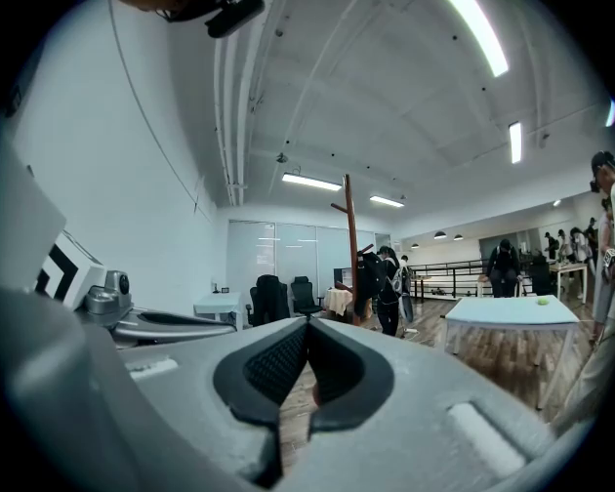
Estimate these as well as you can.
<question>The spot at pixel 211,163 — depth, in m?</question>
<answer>Estimated at 2.121 m.</answer>
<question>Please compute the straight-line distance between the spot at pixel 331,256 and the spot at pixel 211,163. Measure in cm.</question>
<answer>Roughly 344.4 cm in a straight line.</answer>
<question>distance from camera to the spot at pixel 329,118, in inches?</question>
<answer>It's 82.2 in away.</answer>
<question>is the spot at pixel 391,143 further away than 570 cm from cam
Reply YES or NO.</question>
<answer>NO</answer>
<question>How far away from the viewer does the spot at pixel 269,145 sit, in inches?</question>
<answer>Maybe 103.2 in.</answer>
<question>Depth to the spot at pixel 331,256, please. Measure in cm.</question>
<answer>Close to 397.2 cm.</answer>
